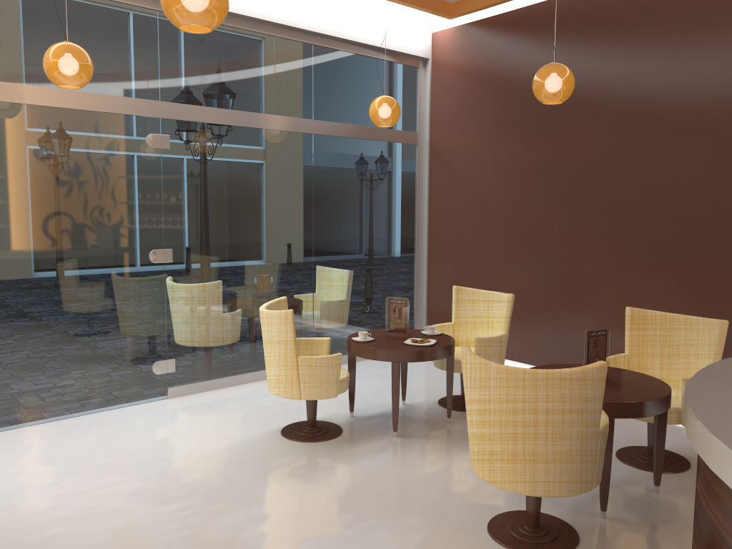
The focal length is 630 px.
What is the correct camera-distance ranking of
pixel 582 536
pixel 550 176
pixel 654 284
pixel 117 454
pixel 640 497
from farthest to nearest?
pixel 550 176 > pixel 654 284 > pixel 117 454 > pixel 640 497 > pixel 582 536

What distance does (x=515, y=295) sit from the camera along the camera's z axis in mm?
6789

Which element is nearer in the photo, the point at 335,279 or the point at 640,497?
the point at 640,497

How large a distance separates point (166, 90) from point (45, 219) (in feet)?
4.95

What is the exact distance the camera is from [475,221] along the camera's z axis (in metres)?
7.15

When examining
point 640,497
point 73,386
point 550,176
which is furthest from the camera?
point 550,176

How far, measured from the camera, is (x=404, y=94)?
7.39 metres

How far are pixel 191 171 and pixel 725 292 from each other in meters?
4.61

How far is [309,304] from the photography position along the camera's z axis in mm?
6724

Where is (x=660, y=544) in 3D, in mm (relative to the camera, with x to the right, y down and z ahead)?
(1527, 1401, 3291)

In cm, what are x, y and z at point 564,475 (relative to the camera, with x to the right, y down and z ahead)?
(94, 96, 302)

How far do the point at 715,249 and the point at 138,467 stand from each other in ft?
15.2

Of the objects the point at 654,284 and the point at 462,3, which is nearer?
the point at 654,284

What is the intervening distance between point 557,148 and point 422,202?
1.90 meters

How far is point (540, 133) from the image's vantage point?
6438mm

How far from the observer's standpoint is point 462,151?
7238 millimetres

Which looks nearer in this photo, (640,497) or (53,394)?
(640,497)

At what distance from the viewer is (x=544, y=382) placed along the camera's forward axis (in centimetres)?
293

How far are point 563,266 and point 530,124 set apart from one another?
150 cm

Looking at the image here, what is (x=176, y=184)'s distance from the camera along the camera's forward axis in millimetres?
5645

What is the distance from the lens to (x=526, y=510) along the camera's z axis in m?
3.39

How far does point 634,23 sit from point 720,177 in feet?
5.28

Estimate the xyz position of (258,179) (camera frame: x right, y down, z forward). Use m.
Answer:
(-1.05, -0.93, 6.19)
